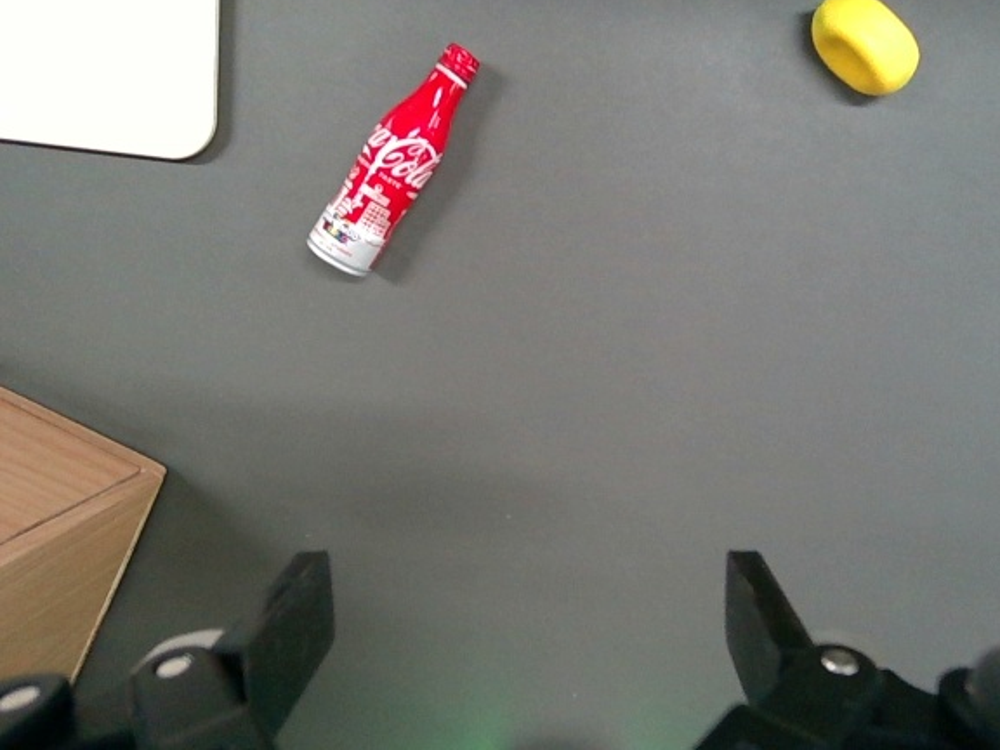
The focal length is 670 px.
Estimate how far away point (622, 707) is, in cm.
61.1
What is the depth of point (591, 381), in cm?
56.2
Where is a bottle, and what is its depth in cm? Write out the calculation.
Location: (400, 158)
Opposite edges: (333, 264), (465, 51)
Apparent size = √((465 − 333)² + (264 − 51)²) = 251 px
Physical size ≈ 18.9 cm
Depth = focal length × physical size / apparent size = 670 × 18.9 / 251 = 50.5 cm
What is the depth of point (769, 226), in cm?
54.0
